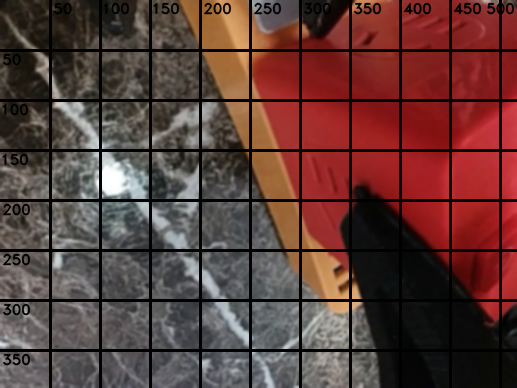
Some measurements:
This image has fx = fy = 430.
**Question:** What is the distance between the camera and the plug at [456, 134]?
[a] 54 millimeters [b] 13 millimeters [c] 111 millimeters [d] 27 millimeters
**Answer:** [a]

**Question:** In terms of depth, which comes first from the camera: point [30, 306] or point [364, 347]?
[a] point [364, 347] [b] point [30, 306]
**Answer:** [b]

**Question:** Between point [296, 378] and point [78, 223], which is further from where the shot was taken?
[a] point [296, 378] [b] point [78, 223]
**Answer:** [a]

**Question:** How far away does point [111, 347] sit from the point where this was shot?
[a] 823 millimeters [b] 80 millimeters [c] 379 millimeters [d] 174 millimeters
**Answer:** [d]

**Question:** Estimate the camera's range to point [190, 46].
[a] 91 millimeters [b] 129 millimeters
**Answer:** [b]

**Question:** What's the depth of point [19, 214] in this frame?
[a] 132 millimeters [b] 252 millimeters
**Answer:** [a]

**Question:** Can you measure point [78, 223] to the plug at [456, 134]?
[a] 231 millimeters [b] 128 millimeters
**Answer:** [b]

